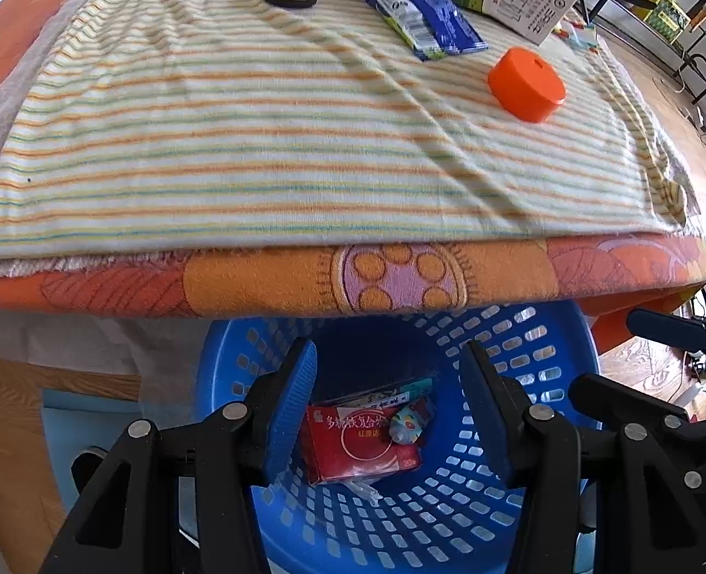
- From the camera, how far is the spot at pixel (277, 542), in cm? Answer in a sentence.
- The distance between the lens and the spot at pixel (277, 542) is 13.2 cm.
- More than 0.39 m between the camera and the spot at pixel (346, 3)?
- No
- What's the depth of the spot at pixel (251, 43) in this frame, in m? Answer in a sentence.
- From the lens, the spot at pixel (251, 43) is about 0.137 m away.
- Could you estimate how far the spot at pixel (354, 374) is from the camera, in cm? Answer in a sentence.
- Along the camera's viewing axis, the spot at pixel (354, 374) is 37.0 cm out.
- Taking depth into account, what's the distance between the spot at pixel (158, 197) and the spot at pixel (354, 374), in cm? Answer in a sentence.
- The estimated distance from the spot at pixel (354, 374) to the spot at pixel (158, 197) is 29.8 cm.
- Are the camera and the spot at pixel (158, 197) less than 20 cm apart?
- Yes
